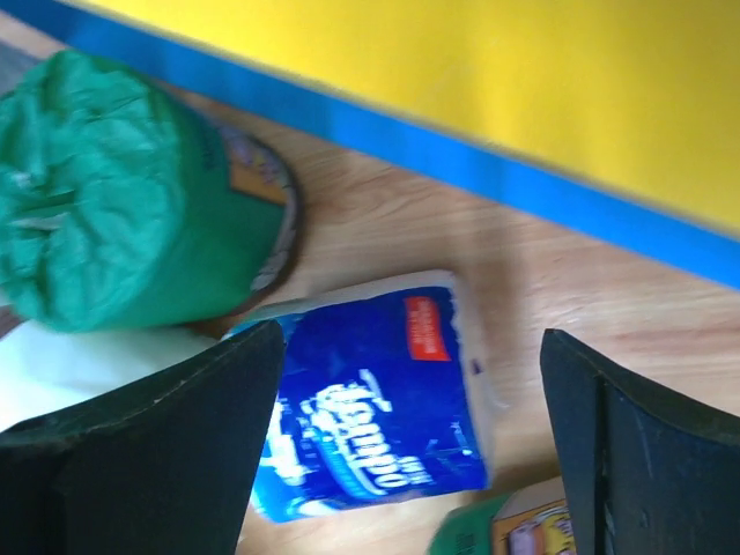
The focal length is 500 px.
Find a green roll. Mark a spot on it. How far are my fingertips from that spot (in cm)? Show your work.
Where the fingertips would meet: at (409, 334), depth ≈ 14.9 cm
Green roll: at (126, 242), depth ≈ 19.8 cm
Forward = object depth - fingertip depth = 19.8 - 14.9 = 4.9 cm
Right of the fingertips ≈ -11.6 cm
Down from the fingertips ≈ -3.1 cm
Straight-line distance = sqrt(forward^2 + right^2 + down^2) = sqrt(4.9^2 + (-11.6)^2 + (-3.1)^2) = 13.0 cm
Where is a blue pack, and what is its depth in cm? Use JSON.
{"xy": [382, 421], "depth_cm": 20.4}
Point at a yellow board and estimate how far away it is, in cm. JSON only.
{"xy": [729, 109], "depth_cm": 15.2}
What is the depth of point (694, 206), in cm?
15.3
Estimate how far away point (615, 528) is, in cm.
8.8
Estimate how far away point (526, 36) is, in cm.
15.8
